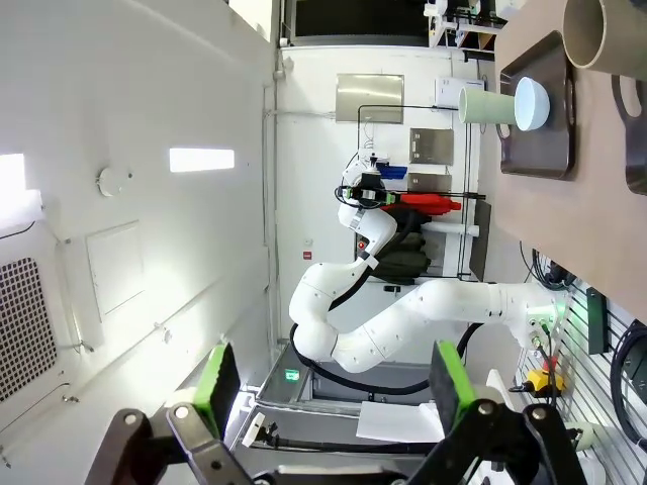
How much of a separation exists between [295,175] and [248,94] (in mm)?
1172

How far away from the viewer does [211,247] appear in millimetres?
2860

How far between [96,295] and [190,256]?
1003 mm

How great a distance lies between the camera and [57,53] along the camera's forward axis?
3.716ft

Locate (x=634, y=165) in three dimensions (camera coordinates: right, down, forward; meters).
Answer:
(0.387, -0.107, 0.338)

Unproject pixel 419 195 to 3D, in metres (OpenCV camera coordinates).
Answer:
(1.019, -0.614, 4.005)

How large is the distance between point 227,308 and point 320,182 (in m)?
1.862

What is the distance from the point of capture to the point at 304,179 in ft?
13.909

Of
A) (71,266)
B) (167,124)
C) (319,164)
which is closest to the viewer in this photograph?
(71,266)

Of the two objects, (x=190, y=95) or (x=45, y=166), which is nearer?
(x=45, y=166)

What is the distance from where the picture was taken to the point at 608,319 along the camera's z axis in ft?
1.946

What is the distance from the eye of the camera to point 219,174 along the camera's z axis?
115.94 inches

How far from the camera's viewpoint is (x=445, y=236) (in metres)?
4.183

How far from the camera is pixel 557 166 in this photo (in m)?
0.603

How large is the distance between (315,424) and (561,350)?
3.213 meters

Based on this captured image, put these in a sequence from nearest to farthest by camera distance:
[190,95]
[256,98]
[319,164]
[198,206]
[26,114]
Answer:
1. [26,114]
2. [190,95]
3. [198,206]
4. [256,98]
5. [319,164]

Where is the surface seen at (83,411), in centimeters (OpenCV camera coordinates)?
(-121.8, 80.4, 141.0)

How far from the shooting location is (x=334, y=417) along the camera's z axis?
374.3 centimetres

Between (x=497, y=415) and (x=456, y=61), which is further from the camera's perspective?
(x=456, y=61)

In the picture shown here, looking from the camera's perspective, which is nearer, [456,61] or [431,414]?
[431,414]

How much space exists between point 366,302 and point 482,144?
7.687 ft

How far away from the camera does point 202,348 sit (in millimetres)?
2723

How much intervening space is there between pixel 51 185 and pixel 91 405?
1.093 metres
